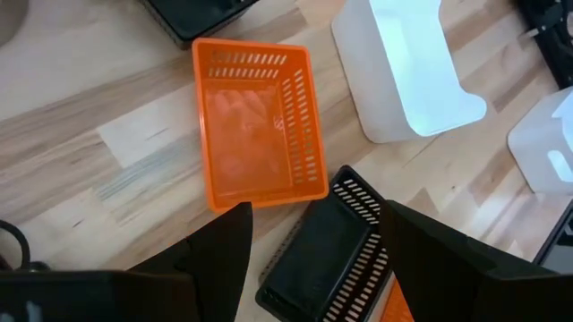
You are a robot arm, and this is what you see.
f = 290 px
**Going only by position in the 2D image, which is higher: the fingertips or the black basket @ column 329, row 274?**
the fingertips

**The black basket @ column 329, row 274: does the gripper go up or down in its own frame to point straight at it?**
down

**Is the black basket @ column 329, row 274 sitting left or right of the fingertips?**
right

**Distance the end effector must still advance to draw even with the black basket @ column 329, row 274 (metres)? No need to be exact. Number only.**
0.17

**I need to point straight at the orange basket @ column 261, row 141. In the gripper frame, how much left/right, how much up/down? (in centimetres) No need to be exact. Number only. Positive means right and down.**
(-4, 3)

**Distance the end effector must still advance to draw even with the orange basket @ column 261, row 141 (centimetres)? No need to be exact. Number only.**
22

